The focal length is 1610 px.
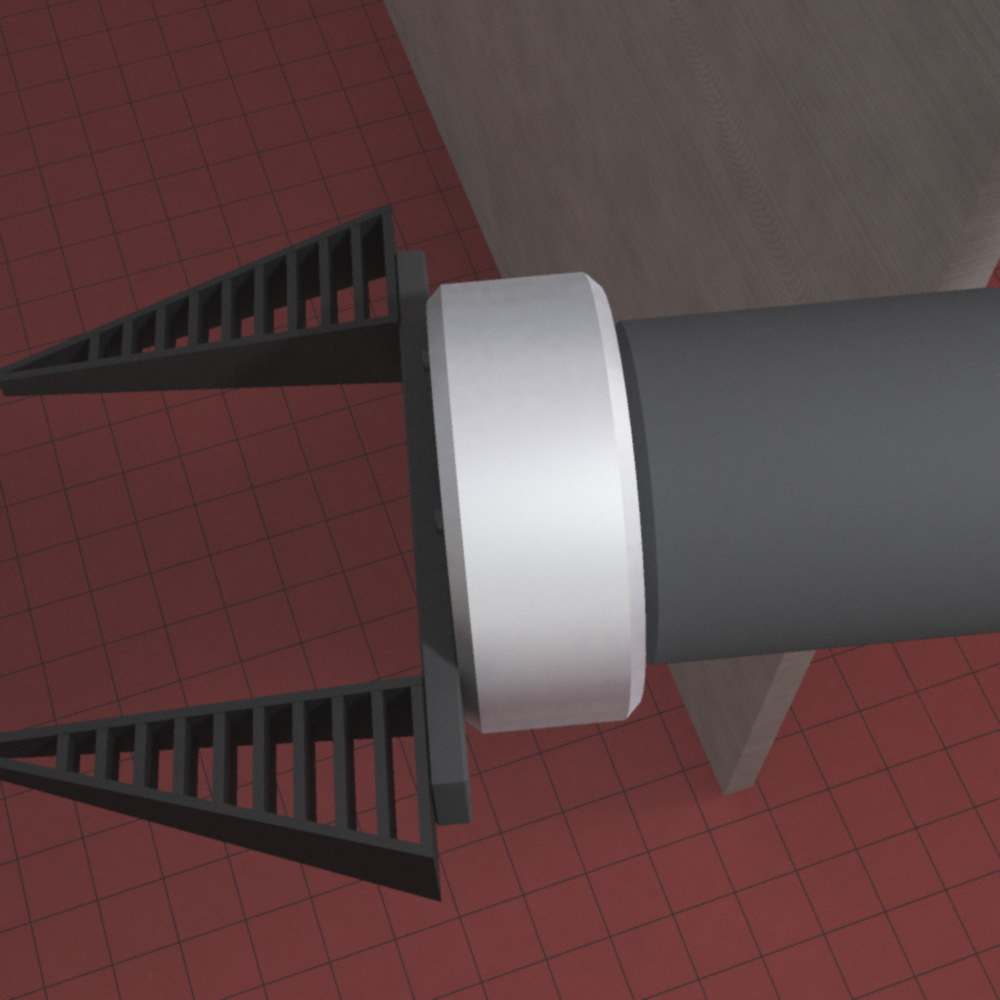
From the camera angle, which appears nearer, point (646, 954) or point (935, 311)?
point (935, 311)

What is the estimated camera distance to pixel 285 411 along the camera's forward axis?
3.816ft

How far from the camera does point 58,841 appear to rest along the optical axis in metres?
1.013

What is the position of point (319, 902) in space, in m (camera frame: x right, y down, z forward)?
(-0.112, 0.249, 0.996)

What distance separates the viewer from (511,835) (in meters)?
1.017

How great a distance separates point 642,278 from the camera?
2.858 ft

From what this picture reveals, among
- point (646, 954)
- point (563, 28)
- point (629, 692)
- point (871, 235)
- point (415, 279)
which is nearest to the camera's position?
point (629, 692)

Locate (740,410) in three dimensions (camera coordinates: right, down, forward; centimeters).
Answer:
(3.9, -1.4, 26.1)

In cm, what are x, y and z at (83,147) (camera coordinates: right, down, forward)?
(-33.0, -27.9, 127.7)

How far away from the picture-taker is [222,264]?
4.017 feet

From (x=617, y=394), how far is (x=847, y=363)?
41 mm

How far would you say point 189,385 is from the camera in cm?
31.2

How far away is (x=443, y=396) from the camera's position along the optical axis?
0.833 ft

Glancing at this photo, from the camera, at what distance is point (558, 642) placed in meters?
0.255

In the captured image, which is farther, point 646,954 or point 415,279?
point 646,954

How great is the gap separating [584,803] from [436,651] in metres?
0.786

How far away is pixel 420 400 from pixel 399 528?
32.64 inches

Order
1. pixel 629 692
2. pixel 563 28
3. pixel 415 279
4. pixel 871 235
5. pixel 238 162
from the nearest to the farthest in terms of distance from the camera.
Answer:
pixel 629 692 < pixel 415 279 < pixel 871 235 < pixel 563 28 < pixel 238 162

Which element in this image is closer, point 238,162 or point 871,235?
point 871,235

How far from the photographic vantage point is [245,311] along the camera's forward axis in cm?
32.3

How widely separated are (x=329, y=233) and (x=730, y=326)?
3.47 inches

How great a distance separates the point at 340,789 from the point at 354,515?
878 mm
